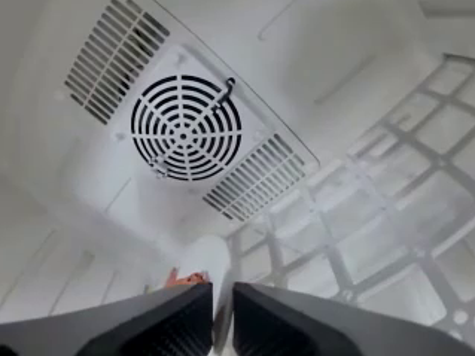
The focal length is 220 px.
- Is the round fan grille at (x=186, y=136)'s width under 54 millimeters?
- No
